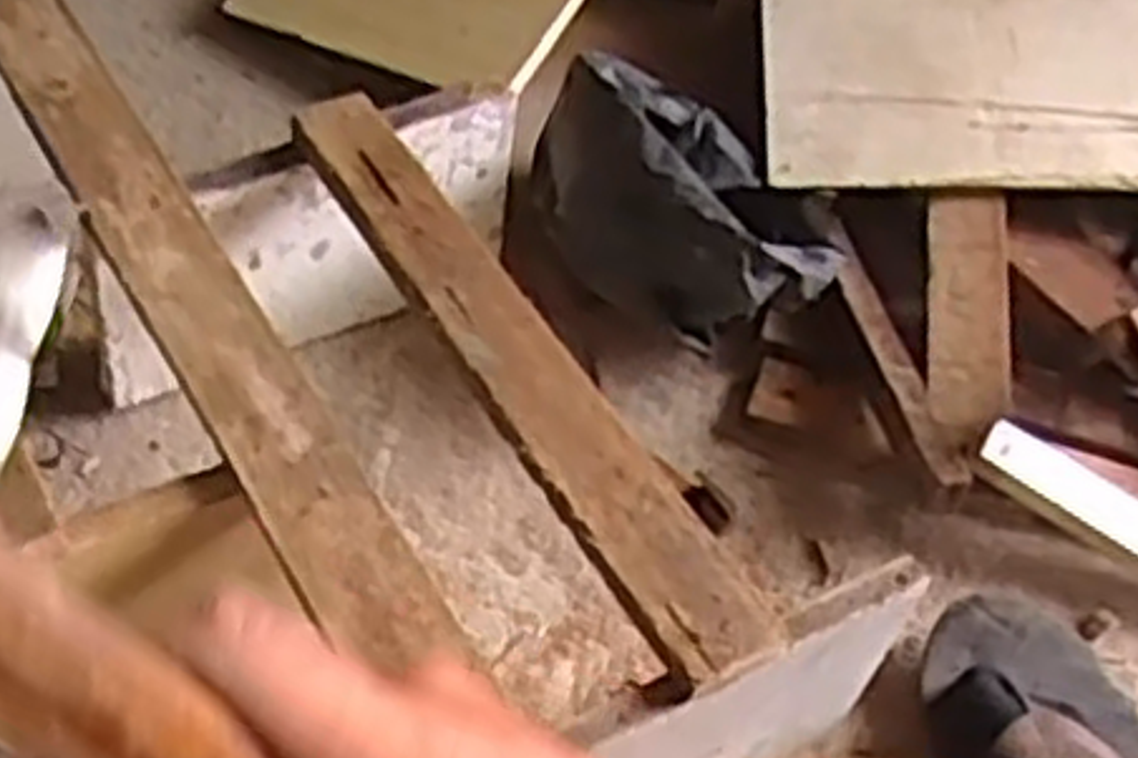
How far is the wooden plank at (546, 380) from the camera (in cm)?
69.5
